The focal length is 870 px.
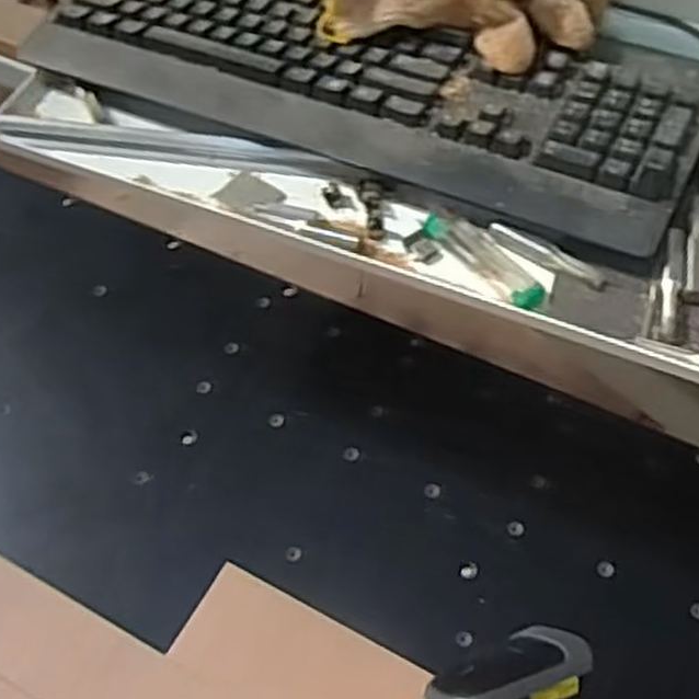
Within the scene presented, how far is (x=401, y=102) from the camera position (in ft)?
1.848

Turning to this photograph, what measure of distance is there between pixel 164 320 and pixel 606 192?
1.354ft

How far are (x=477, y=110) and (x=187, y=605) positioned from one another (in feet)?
1.281

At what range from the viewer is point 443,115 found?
0.555 metres

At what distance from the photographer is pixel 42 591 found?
2.049ft

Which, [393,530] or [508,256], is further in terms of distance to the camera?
[393,530]

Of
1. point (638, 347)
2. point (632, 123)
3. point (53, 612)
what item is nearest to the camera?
point (638, 347)

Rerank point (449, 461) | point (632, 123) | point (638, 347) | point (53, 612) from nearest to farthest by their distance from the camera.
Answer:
1. point (638, 347)
2. point (632, 123)
3. point (53, 612)
4. point (449, 461)

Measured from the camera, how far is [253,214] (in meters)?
0.555

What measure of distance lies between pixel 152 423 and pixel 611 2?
0.458 m

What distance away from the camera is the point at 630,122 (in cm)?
54.4

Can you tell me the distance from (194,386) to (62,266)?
0.194 m

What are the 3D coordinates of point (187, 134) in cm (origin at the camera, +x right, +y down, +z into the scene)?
(-10.9, -14.2, 59.7)

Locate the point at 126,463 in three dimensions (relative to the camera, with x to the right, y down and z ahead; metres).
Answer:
(-0.183, 0.095, 0.702)

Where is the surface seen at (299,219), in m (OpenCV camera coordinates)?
(-0.031, -0.078, 0.545)

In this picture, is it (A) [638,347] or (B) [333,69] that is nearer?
(A) [638,347]

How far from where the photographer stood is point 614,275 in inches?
20.09

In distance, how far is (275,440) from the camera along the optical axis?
27.99 inches

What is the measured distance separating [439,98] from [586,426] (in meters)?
0.293

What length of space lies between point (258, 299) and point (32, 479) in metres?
0.249

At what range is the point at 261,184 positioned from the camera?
1.893 feet

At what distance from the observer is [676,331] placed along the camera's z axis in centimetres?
48.2

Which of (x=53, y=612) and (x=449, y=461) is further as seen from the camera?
(x=449, y=461)
